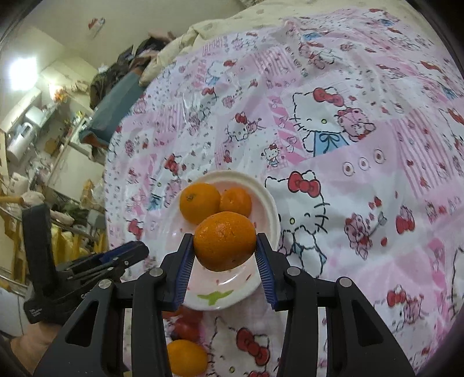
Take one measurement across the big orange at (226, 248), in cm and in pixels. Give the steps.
Real size: about 3.8 cm
Edge pixels: (219, 212), (231, 269)
Apparent size = sqrt((231 - 219)^2 + (269 - 212)^2) = 58 px
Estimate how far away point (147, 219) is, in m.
0.331
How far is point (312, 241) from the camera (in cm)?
17.1
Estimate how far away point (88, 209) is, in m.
1.685
